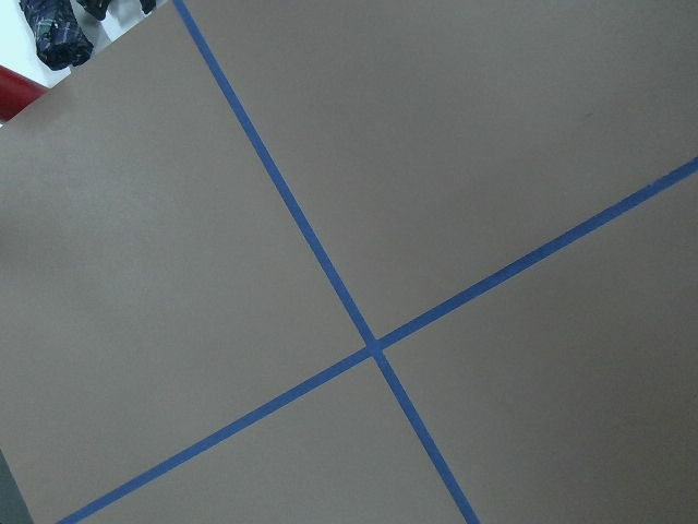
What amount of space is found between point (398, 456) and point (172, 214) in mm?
314

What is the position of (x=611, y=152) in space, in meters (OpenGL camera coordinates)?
(0.218, 0.094, -0.423)

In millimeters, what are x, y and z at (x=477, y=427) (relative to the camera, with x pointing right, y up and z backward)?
(110, -140, -437)

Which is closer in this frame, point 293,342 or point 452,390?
point 452,390

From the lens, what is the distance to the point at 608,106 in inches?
16.70

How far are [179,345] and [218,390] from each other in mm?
59

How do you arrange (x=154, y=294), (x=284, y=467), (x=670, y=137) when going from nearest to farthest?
1. (x=670, y=137)
2. (x=284, y=467)
3. (x=154, y=294)

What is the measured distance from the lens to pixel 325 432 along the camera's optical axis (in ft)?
1.523

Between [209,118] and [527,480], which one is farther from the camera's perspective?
[209,118]

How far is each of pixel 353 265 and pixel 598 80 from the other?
0.261m

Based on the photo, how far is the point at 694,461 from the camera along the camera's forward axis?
40.2 cm

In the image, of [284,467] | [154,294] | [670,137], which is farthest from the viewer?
[154,294]

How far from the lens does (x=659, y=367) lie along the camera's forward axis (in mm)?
410

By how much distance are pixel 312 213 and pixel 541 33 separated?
0.254 metres

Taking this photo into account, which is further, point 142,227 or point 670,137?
point 142,227

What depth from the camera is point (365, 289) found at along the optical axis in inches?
18.13

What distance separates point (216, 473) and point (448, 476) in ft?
0.715

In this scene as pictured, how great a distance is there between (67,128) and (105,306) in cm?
19.2

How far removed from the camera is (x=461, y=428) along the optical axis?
1.443 ft

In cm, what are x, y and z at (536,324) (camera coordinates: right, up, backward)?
(15.8, -5.1, -43.0)

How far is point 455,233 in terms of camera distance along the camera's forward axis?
44.6 centimetres

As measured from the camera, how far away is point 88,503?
510 mm

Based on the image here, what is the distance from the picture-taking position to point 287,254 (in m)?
0.477
